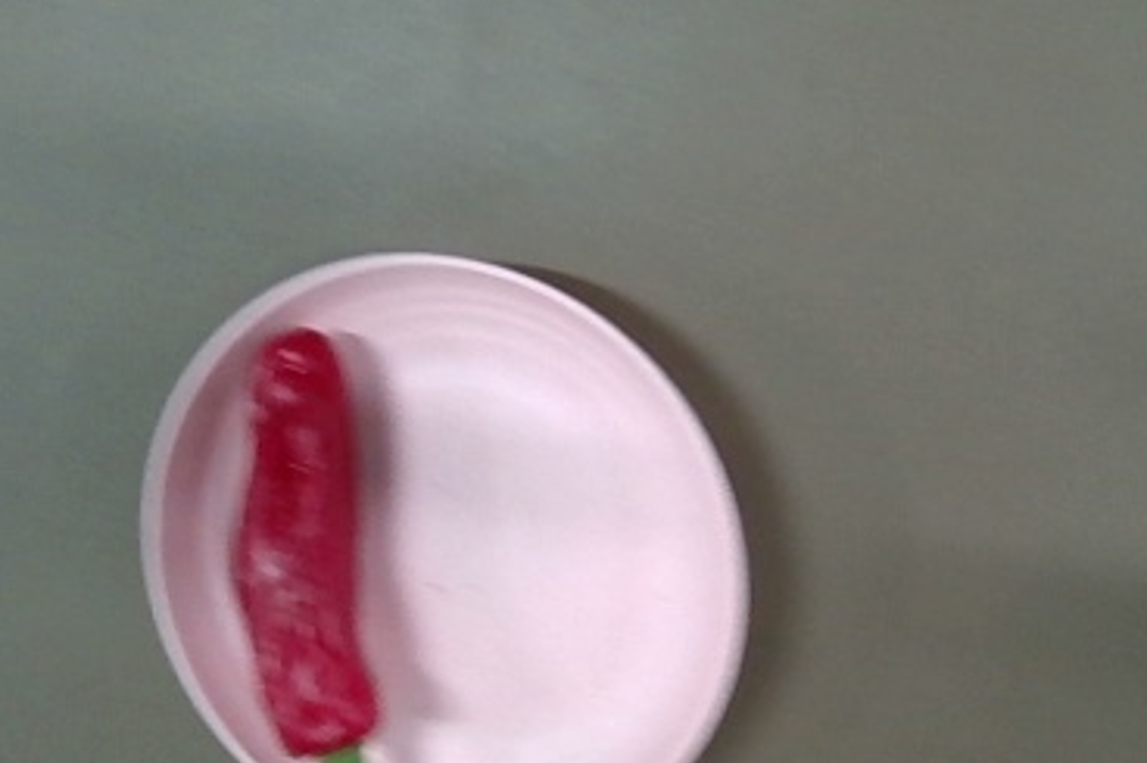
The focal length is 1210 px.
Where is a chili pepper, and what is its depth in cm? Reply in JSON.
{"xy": [303, 549], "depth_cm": 37.3}
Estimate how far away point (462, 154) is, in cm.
37.7
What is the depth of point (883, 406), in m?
0.367
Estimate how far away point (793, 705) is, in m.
0.389
